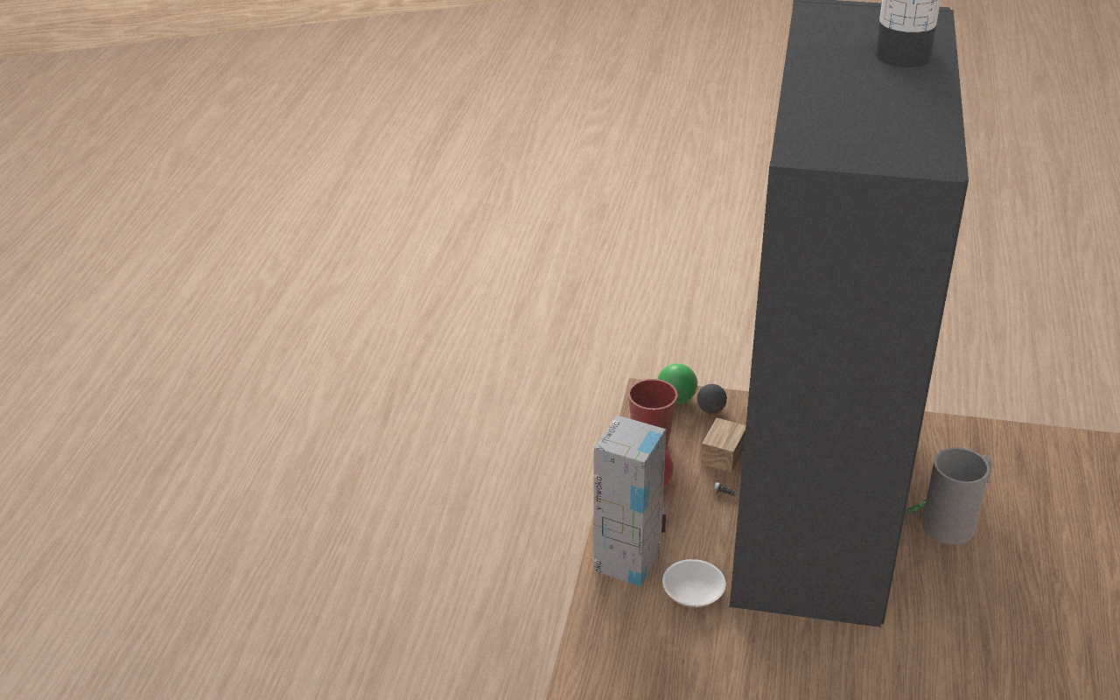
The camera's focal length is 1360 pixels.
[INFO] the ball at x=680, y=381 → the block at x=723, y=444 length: 0.13 m.
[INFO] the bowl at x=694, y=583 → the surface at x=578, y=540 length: 0.96 m.
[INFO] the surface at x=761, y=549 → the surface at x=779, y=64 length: 3.00 m.
